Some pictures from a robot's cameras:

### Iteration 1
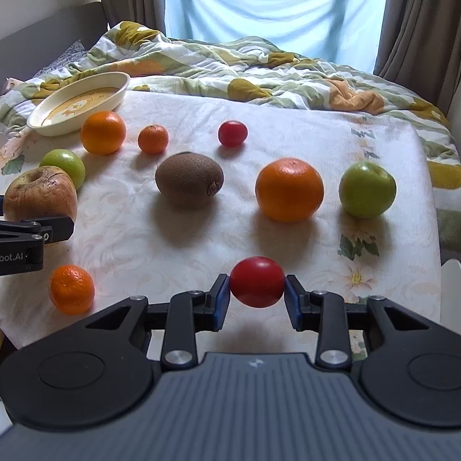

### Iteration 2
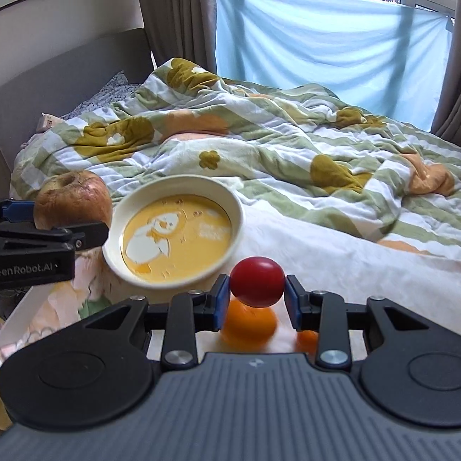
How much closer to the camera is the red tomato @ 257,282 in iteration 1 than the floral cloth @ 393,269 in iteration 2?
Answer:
7.5 in.
